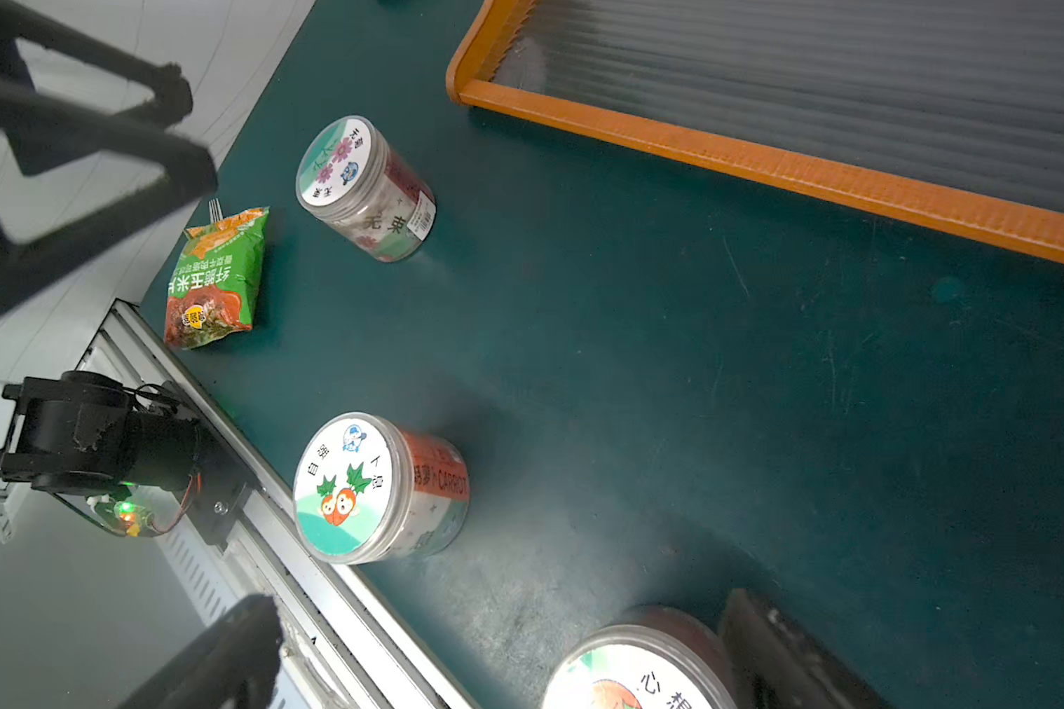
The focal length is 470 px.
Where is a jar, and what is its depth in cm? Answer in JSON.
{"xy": [359, 186], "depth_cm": 36.5}
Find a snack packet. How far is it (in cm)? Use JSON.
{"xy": [219, 268], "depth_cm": 49.8}
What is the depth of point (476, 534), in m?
0.336
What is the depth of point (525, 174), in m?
0.411
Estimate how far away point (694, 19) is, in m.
0.380
